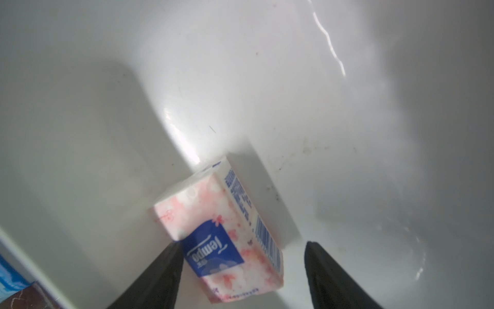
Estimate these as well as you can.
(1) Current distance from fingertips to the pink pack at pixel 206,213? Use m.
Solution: Approximately 0.029 metres.
